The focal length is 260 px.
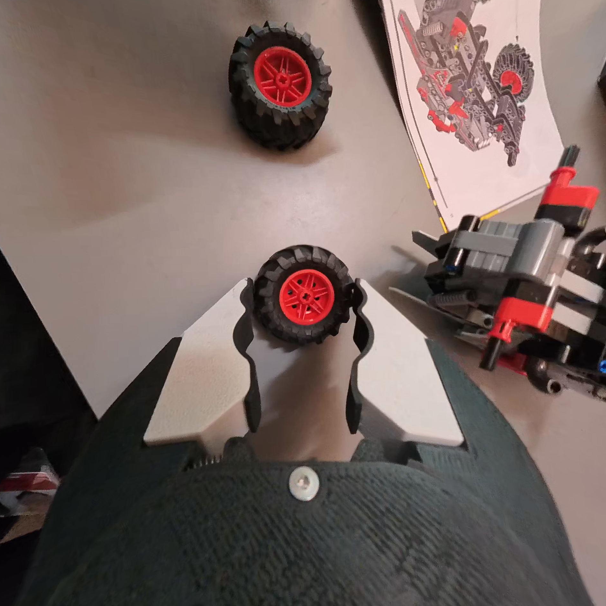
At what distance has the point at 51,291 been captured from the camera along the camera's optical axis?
13.6 centimetres

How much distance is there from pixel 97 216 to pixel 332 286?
5.24 inches

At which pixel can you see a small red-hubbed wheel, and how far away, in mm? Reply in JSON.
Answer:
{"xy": [307, 297], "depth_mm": 146}

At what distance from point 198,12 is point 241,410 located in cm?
21.5

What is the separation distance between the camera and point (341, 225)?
0.555 ft

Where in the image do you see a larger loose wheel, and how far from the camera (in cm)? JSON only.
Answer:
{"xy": [280, 82], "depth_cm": 14.2}

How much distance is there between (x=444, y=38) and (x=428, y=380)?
0.740ft

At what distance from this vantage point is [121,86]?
0.463 feet

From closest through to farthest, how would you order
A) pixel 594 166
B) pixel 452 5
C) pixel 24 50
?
pixel 24 50, pixel 452 5, pixel 594 166

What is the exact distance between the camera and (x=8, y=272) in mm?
135

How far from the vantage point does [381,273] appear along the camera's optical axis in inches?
6.92

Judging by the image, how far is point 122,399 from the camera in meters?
0.07

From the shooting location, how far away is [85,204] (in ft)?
0.46

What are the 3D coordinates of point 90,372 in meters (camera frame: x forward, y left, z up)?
(0.140, 0.115, -0.038)

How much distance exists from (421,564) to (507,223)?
11.5cm

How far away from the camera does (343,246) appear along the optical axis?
0.17 meters

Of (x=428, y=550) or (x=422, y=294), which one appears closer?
(x=428, y=550)

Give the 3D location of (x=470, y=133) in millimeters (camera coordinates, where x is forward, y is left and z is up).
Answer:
(187, -122, 123)

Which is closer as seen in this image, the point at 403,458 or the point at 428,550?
the point at 428,550
